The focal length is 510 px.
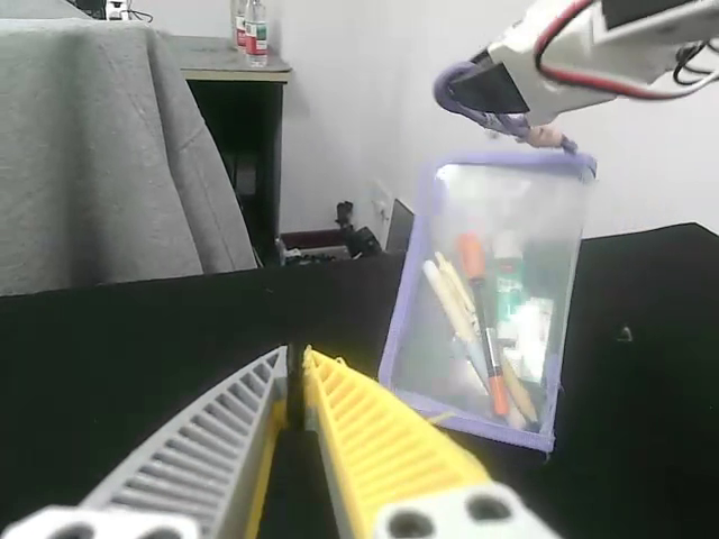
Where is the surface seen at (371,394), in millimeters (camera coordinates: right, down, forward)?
(5, 28, 109)

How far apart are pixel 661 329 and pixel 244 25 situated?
57.15 inches

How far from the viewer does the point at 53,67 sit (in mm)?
466

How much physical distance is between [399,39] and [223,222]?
1.155 meters

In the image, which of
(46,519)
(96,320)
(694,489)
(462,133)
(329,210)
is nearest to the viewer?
(46,519)

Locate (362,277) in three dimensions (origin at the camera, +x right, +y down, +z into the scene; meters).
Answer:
(0.015, 0.016, 0.535)

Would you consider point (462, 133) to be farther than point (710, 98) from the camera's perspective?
Yes

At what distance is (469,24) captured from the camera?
123.8 cm

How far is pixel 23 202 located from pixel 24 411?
22.2 cm

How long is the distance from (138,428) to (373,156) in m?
1.525

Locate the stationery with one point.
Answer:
[483, 326]

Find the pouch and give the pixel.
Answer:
[489, 304]

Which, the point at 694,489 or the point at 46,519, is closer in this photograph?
the point at 46,519

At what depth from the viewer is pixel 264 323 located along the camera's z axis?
46.0 cm

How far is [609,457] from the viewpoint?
1.163 ft

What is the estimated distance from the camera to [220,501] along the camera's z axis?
0.267 ft

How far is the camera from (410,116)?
1.535 metres

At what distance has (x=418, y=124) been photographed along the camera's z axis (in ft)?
4.938

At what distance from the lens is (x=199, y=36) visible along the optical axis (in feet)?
5.398
